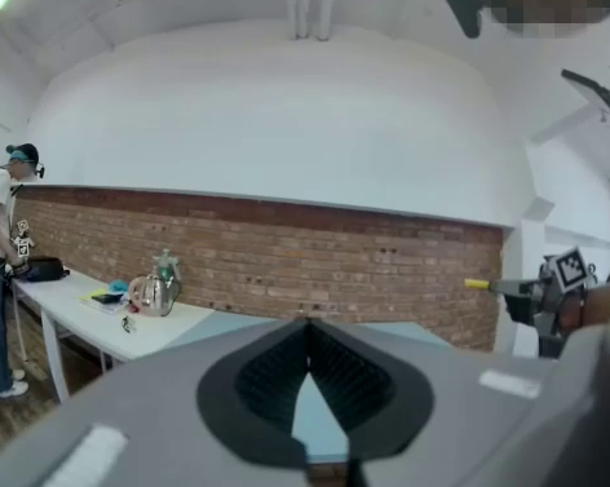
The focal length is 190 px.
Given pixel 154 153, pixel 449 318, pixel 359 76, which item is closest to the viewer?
pixel 154 153

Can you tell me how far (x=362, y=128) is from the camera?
101.6 cm

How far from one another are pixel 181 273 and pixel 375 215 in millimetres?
1216

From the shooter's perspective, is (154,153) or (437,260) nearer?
(154,153)

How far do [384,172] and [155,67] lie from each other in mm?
1887

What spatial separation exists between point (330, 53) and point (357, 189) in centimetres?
107.0

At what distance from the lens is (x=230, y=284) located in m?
1.075

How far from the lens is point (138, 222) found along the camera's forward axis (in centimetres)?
104.9

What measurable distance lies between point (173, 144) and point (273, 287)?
103.6 cm

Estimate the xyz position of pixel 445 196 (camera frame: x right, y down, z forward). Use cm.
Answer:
(86.3, -27.3, 103.4)

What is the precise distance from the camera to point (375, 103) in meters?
1.030

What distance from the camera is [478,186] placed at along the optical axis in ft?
3.462

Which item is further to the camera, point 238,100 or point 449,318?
point 449,318

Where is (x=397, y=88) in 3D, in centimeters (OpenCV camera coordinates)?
(64.8, -106.6, 104.8)

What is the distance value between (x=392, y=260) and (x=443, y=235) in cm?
43.7

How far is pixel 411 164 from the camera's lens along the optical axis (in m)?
1.026

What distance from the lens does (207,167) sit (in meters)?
0.958

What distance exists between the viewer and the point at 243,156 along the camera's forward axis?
38.24 inches

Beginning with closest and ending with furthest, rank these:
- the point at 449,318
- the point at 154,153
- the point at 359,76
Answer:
the point at 154,153, the point at 359,76, the point at 449,318

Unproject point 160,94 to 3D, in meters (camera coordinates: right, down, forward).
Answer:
(-1.008, -1.011, 0.951)

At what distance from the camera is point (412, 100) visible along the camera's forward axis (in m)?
1.050

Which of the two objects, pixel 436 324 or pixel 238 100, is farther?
pixel 436 324

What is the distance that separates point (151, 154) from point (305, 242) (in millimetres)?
1087
